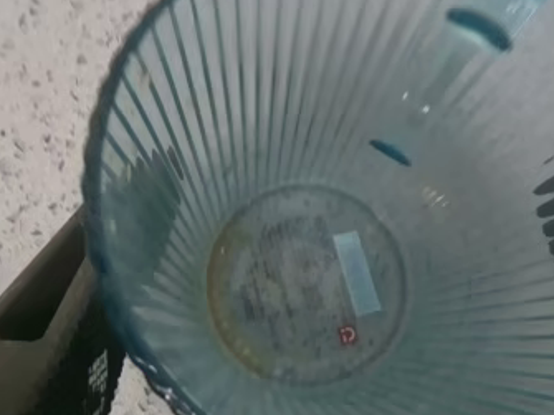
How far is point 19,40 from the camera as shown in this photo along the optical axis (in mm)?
191

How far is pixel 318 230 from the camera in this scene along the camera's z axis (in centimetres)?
16.4

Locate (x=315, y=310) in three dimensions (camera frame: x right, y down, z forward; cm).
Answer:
(1.2, 3.1, 16.1)

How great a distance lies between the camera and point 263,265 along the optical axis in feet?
0.54

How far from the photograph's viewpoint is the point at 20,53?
18.9 centimetres

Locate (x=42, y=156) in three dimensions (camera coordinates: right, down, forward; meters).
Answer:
(-0.076, -0.017, 0.180)

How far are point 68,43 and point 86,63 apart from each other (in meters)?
0.01

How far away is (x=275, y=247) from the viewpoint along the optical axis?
6.46 inches

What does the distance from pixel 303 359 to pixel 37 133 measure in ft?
0.37

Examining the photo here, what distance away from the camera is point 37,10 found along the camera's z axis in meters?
0.19

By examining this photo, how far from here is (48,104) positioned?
0.18 meters

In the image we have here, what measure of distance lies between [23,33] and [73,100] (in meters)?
0.03

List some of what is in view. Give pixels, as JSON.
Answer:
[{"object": "cup", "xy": [387, 200]}]

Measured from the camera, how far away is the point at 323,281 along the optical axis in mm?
163
